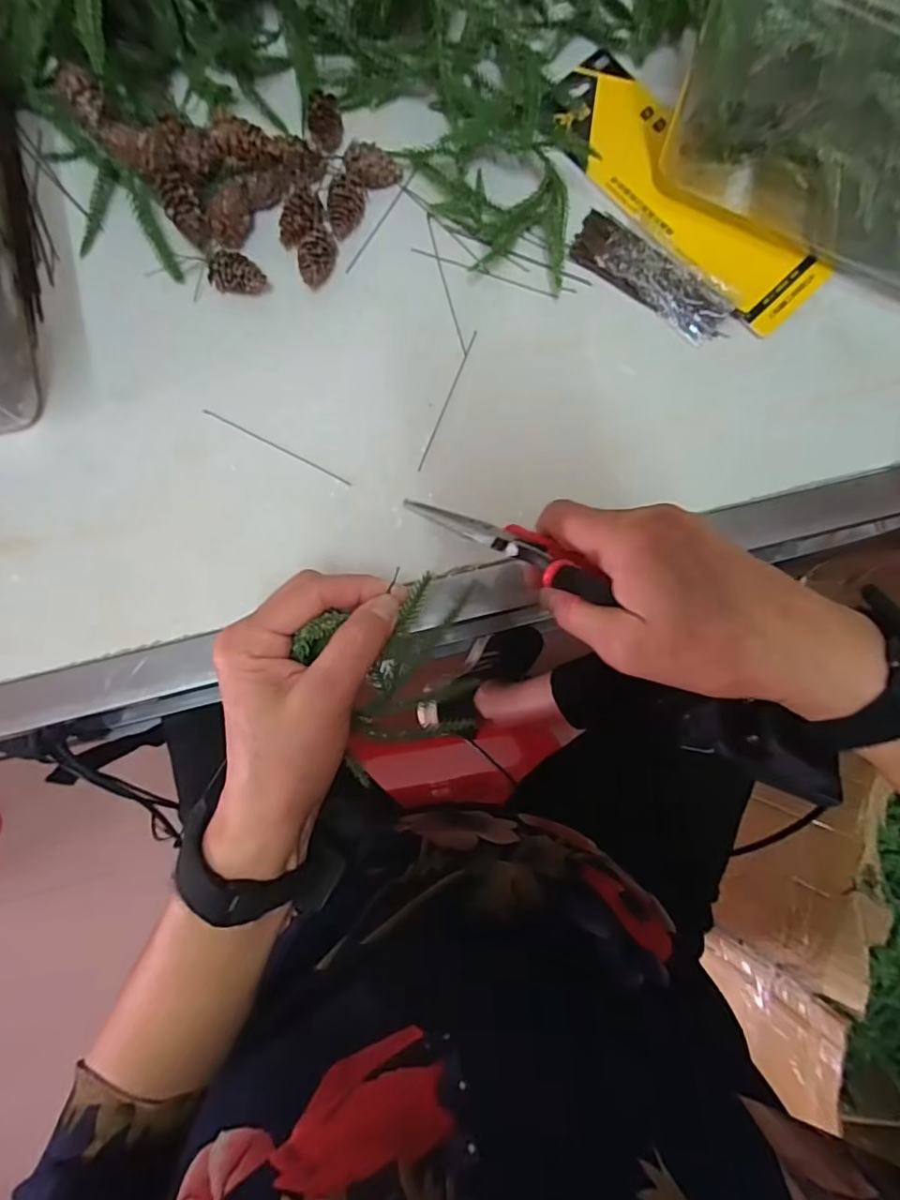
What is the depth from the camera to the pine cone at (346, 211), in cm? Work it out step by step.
Edge pixels: (346, 173), (338, 241)
Real size across the line of sight ≈ 4.3 cm
Size in pixels = √((346 - 338)² + (241 - 173)²) = 68 px
Focal length ≈ 580 px
Distance = focal length · real size / size in pixels = 580 · 4.3 / 68 = 36.7 cm
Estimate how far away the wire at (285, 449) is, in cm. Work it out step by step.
Edge pixels: (202, 409), (352, 485)
Real size across the line of sight ≈ 10.4 cm
Size in pixels = √((352 - 202)² + (485 - 409)²) = 168 px
Distance = focal length · real size / size in pixels = 580 · 10.4 / 168 = 35.9 cm
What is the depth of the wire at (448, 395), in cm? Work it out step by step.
Edge pixels: (475, 330), (418, 472)
Real size across the line of sight ≈ 9.6 cm
Size in pixels = √((475 - 418)² + (472 - 330)²) = 153 px
Distance = focal length · real size / size in pixels = 580 · 9.6 / 153 = 36.4 cm
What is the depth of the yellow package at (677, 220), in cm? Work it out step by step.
Edge pixels: (567, 78), (799, 308)
Real size across the line of sight ≈ 21.7 cm
Size in pixels = √((799 - 567)² + (308 - 78)²) = 327 px
Distance = focal length · real size / size in pixels = 580 · 21.7 / 327 = 38.5 cm
